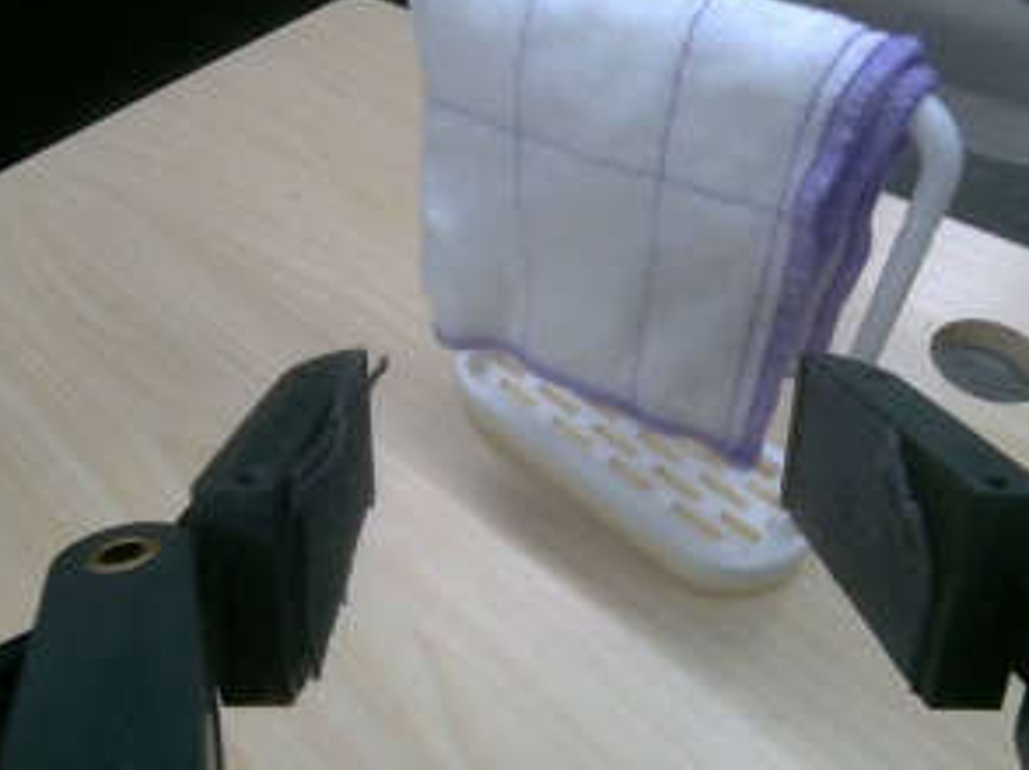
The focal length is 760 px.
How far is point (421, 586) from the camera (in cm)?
29.6
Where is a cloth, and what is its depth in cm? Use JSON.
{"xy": [666, 113], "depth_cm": 18.2}
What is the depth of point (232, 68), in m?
0.57
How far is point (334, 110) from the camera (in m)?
0.52
